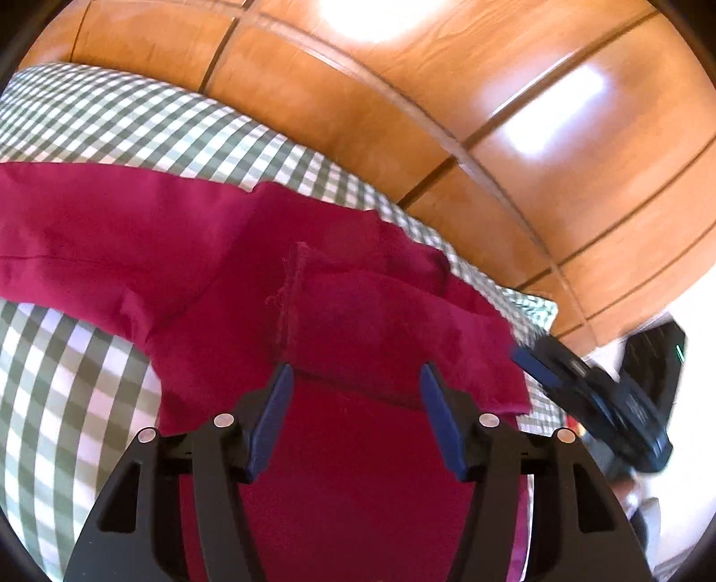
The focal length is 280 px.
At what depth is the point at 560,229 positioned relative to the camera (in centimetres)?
47.0

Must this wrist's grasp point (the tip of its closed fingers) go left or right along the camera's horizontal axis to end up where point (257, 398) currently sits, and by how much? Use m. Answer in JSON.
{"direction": "left", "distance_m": 0.034}

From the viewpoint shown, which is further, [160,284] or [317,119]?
[317,119]

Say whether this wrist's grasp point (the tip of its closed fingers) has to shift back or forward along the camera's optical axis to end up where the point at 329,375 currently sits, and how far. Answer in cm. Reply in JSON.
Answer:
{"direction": "forward", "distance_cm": 4.7}

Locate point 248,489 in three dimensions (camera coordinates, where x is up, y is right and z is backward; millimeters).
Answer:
(-99, -57, -115)

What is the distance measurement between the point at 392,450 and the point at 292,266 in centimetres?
15.2

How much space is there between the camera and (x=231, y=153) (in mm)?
244

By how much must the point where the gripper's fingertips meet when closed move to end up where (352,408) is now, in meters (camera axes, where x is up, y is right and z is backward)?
(-0.036, -0.001, -0.046)

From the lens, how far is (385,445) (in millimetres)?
176

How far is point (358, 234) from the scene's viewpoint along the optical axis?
10.56 inches

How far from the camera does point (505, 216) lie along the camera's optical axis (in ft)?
1.561

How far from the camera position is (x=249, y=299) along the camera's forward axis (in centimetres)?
17.0

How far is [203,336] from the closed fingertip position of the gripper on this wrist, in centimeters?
8.7

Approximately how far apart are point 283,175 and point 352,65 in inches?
8.52

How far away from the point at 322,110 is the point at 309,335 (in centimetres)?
35.9

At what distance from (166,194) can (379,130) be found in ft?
1.105

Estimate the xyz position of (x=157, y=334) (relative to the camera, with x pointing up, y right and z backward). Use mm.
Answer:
(-17, -106, -121)

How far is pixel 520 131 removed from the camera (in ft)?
1.097

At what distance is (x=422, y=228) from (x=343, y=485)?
1.300 feet

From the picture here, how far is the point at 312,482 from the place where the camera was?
0.447 feet

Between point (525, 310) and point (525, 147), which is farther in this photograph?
point (525, 310)

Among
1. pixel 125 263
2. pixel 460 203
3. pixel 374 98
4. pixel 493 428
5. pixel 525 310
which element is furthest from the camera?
pixel 525 310

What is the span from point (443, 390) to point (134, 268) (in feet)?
0.562

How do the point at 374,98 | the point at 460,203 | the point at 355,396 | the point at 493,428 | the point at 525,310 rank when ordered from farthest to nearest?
the point at 525,310, the point at 460,203, the point at 374,98, the point at 355,396, the point at 493,428

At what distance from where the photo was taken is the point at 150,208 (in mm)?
147

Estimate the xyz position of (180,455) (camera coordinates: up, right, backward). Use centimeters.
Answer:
(-4.6, -5.3, -6.2)

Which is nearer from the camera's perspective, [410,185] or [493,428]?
[493,428]
